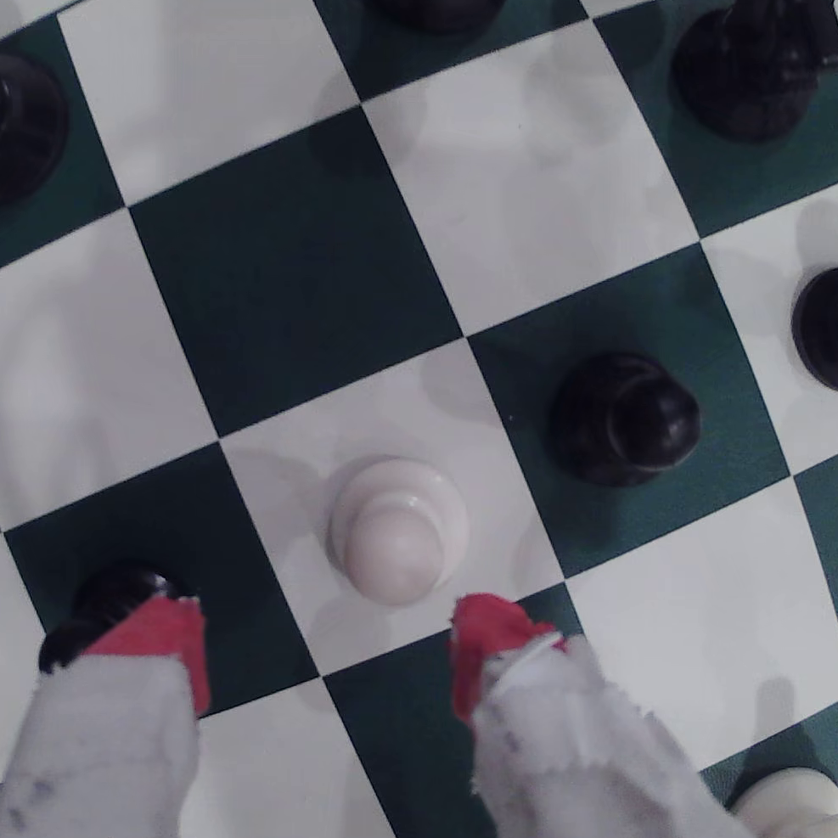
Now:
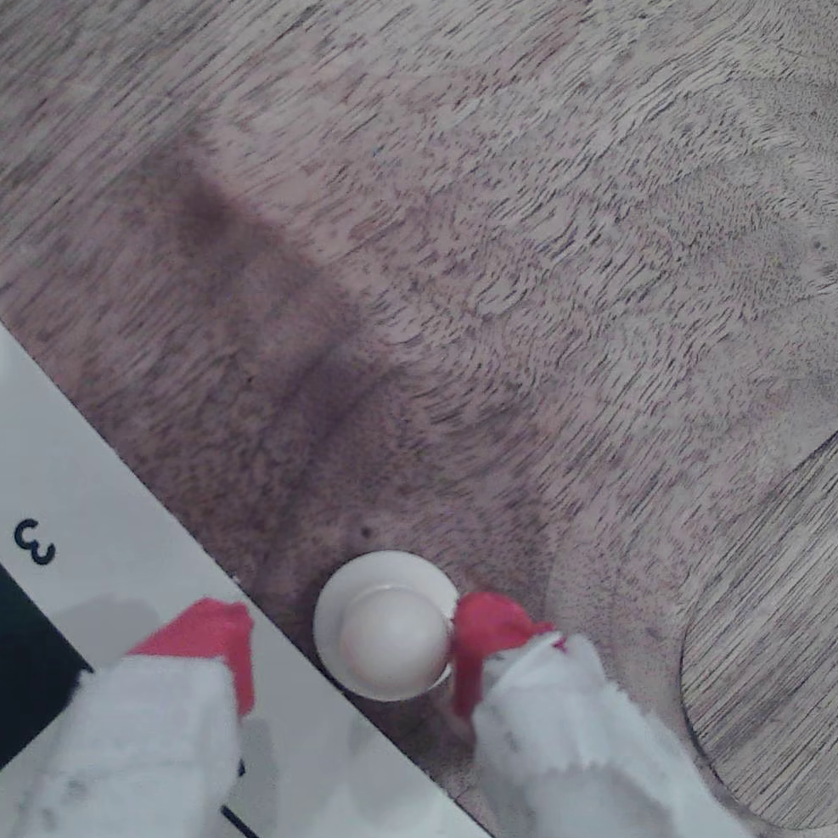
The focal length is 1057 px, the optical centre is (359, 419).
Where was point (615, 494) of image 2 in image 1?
out of view
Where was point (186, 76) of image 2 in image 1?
out of view
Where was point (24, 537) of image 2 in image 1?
out of view
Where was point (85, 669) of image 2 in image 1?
out of view
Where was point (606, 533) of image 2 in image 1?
out of view
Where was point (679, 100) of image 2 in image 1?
out of view
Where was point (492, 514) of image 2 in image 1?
out of view
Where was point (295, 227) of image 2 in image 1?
out of view
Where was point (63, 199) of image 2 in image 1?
out of view
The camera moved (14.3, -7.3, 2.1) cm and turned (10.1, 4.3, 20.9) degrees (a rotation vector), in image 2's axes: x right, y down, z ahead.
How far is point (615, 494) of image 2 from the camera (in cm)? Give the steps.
In image 1: out of view, so can't triangulate
Depth by eye ≈ 13.3 cm
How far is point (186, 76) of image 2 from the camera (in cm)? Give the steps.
In image 1: out of view, so can't triangulate
Depth by eye ≈ 14.1 cm
